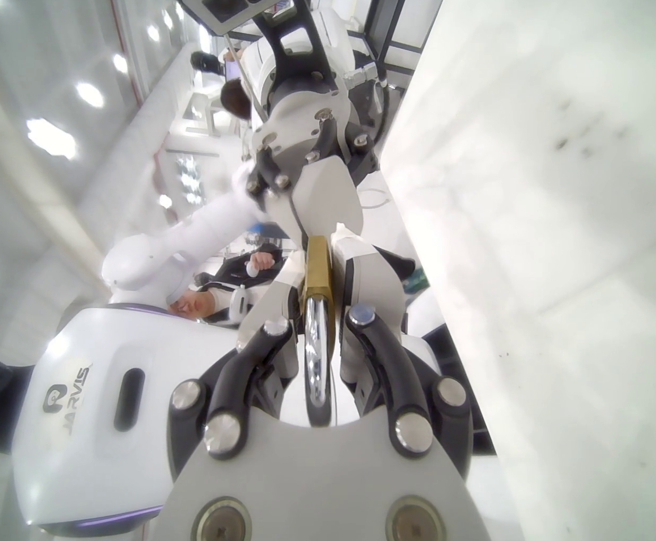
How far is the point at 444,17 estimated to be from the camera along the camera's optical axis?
1.121ft

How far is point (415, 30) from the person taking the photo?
122.3 cm

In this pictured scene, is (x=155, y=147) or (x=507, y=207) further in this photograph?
(x=155, y=147)

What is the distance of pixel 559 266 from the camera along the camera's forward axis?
21.1 centimetres

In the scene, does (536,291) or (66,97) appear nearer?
(536,291)

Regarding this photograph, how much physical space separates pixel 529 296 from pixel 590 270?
58 millimetres

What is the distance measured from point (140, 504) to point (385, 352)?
38.5cm

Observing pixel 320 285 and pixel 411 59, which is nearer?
pixel 320 285

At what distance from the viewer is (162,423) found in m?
0.297

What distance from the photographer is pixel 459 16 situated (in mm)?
310

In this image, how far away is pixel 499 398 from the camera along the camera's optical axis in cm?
26.9

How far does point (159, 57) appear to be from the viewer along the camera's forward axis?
4.212 m

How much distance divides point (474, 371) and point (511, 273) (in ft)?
0.419

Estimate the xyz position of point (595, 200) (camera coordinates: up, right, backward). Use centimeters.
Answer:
(5.4, 20.7, -18.2)

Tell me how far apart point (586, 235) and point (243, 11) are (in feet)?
0.908

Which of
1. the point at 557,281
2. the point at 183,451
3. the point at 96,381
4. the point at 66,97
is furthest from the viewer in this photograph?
the point at 66,97

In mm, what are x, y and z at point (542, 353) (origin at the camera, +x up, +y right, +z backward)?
(-76, 196, -225)

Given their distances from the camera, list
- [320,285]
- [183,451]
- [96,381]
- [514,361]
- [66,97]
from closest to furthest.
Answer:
[183,451] → [320,285] → [514,361] → [96,381] → [66,97]

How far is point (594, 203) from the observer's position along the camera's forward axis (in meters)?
0.183

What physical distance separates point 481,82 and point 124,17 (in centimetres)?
560.3

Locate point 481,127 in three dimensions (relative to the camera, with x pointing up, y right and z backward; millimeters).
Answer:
(169, 182, -289)

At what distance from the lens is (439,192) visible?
1.207 feet

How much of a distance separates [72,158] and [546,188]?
5.270 metres
